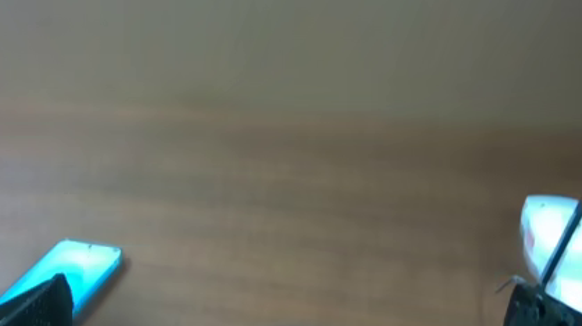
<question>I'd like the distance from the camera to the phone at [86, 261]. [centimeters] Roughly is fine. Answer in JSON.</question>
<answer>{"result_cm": 38}</answer>
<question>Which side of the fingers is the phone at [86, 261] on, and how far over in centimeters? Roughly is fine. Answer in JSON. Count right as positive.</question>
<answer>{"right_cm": -17}</answer>
